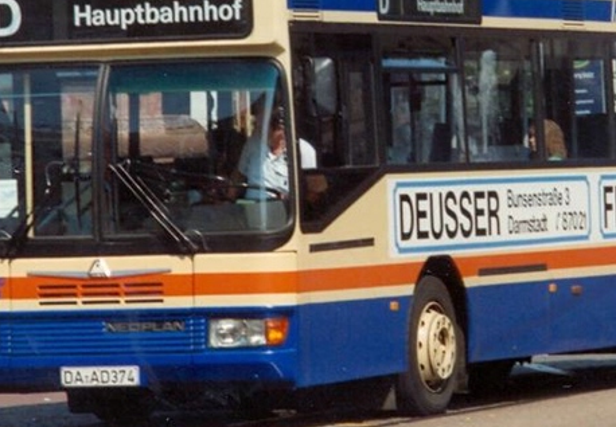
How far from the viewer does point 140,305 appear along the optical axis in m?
15.5

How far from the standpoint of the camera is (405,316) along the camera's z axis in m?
16.6

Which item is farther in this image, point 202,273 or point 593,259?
point 593,259

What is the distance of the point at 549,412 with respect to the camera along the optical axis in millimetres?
17043

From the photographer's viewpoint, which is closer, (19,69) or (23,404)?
(19,69)

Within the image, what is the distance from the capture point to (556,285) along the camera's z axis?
18208 millimetres

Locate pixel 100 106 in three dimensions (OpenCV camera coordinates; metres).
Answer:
(-1.17, -0.60, 15.66)

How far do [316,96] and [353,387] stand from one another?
2.02 metres

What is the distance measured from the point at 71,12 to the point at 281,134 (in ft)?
4.73

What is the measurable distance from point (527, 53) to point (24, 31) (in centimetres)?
368

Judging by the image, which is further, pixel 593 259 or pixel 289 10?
pixel 593 259

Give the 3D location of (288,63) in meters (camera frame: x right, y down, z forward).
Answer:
(-0.11, -0.84, 15.53)

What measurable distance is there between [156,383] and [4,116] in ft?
5.84

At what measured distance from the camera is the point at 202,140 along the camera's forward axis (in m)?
15.5

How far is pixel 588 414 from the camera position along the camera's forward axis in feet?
55.0

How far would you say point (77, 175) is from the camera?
1566 cm

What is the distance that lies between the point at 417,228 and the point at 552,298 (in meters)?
1.84

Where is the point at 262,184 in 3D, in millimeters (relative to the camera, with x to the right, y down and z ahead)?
(-250, -161, 15445)

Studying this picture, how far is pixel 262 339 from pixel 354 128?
1540 mm

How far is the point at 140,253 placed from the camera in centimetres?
1550

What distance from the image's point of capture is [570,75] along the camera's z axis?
60.5 ft
